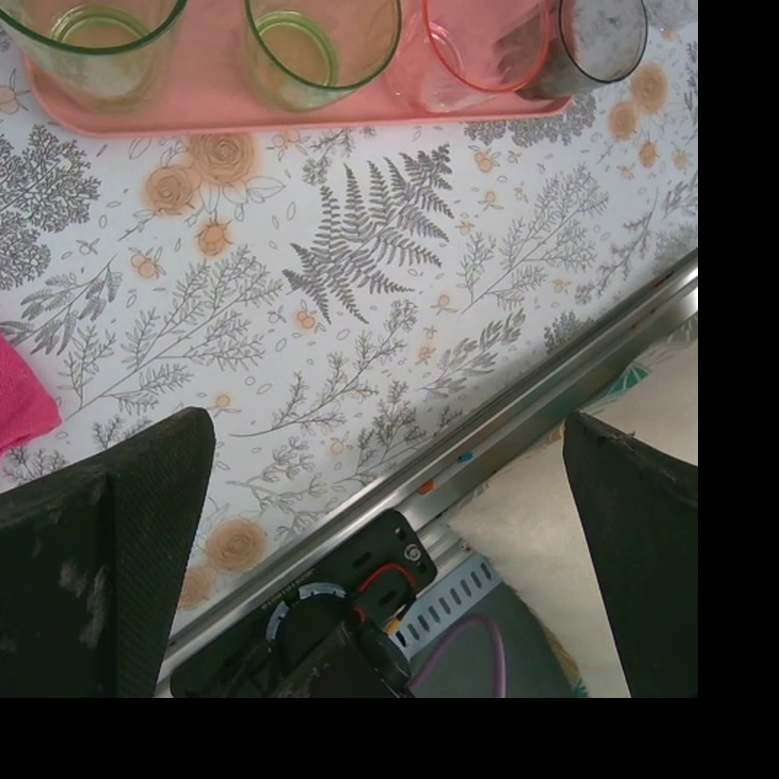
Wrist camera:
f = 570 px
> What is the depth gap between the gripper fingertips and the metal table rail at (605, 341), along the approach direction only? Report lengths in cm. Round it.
25 centimeters
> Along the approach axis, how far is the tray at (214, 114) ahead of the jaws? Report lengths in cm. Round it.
26 centimeters
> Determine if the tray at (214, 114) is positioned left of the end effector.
yes
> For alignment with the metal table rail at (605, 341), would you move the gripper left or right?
right
